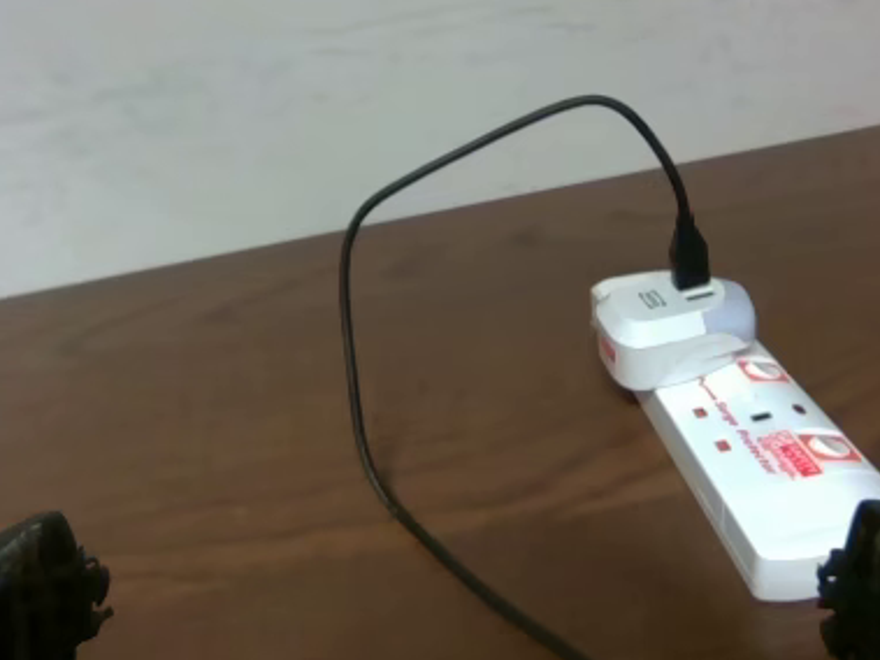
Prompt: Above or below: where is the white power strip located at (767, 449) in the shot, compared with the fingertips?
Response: The white power strip located at (767, 449) appears above the fingertips in the shot.

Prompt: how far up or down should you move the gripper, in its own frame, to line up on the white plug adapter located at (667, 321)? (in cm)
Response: In the gripper's own frame, the vertical correction needed to align with the white plug adapter located at (667, 321) is 7.4 cm down.

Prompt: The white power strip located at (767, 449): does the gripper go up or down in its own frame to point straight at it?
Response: In the gripper's own frame, pointing straight at the white power strip located at (767, 449) requires the gripper to move down.

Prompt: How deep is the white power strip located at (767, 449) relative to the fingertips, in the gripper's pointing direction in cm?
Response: Approximately 17.8 cm.

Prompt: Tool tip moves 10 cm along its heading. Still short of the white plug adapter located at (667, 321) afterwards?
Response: Yes

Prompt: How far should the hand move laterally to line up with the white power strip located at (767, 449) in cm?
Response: About 12.7 cm right.

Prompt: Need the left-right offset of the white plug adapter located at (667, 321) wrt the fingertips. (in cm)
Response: Roughly 9.7 cm right for the white plug adapter located at (667, 321).

